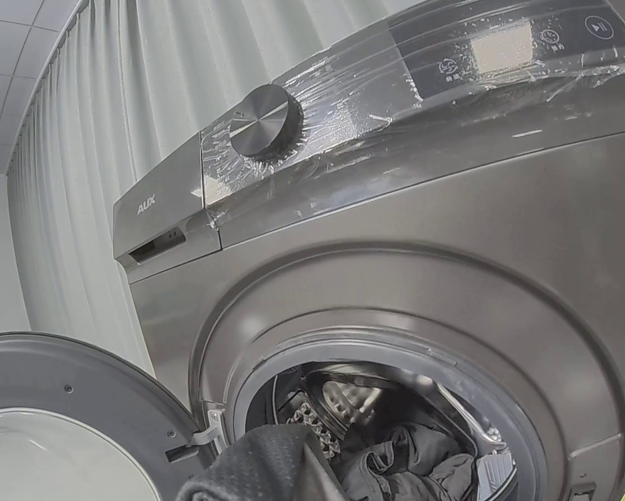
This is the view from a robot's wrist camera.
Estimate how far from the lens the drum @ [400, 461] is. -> 0.399 m.
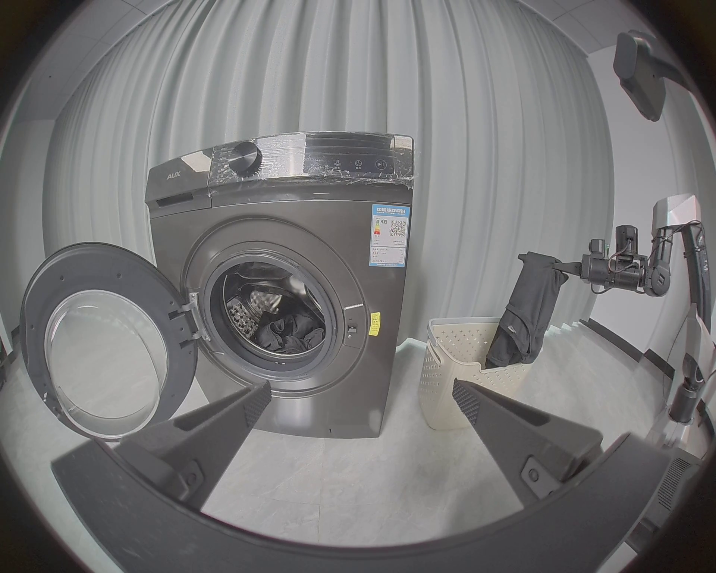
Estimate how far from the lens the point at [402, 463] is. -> 0.476 m.
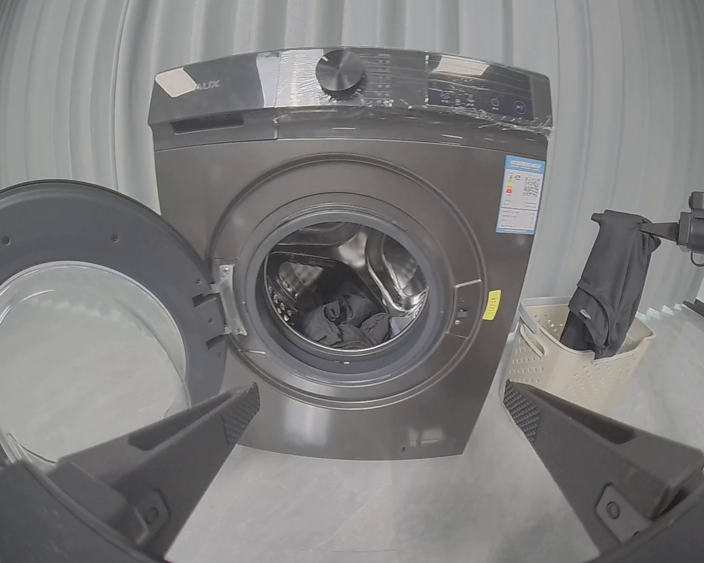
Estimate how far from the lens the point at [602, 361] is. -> 0.453 m.
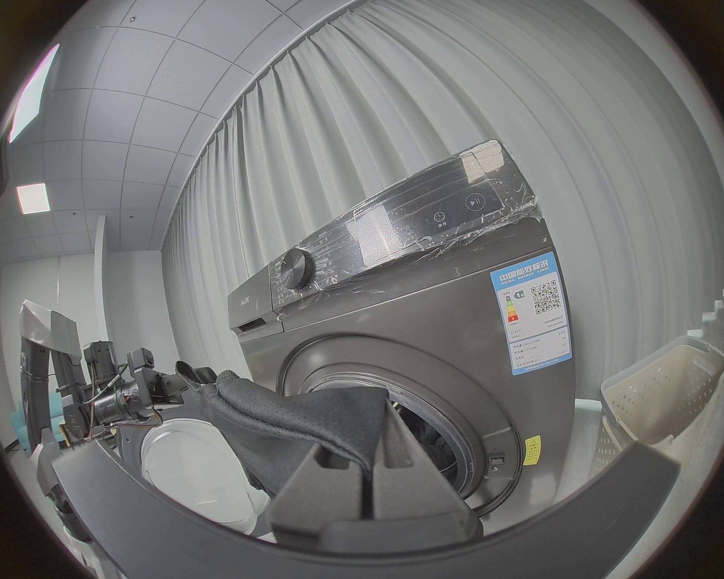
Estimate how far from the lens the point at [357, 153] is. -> 0.793 m.
